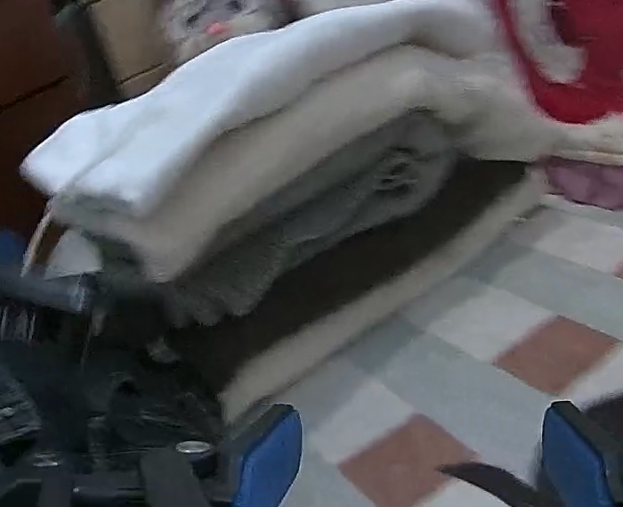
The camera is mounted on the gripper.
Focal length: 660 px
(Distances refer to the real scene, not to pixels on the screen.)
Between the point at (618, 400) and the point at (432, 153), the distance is 23.1 cm.
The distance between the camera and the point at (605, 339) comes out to 42.9 cm.
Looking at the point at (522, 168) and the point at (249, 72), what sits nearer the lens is the point at (249, 72).
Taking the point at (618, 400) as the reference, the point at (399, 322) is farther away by 16.9 cm.
